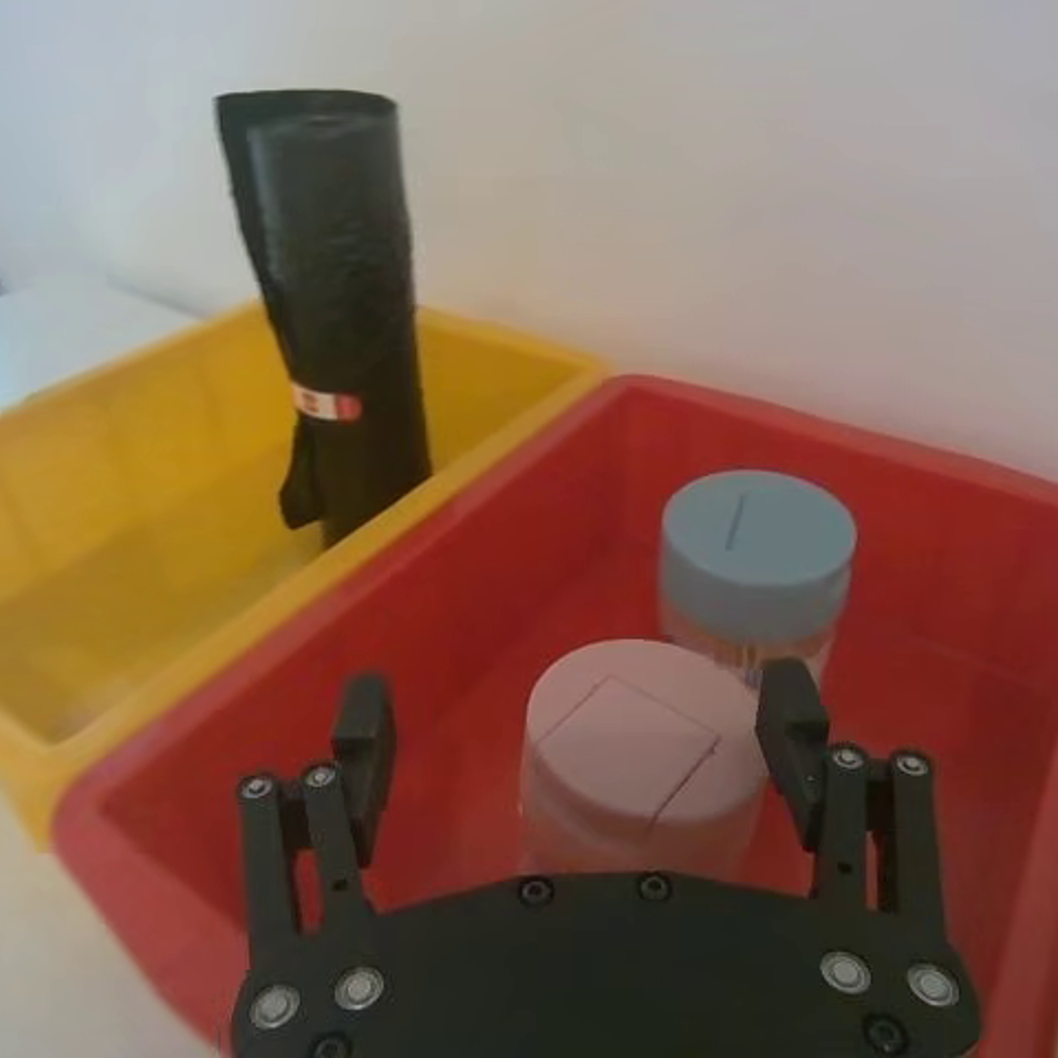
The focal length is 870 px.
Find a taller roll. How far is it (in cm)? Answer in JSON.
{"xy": [314, 155], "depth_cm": 25.0}
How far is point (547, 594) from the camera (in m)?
0.314
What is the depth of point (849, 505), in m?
0.289
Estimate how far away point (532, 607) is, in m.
0.307
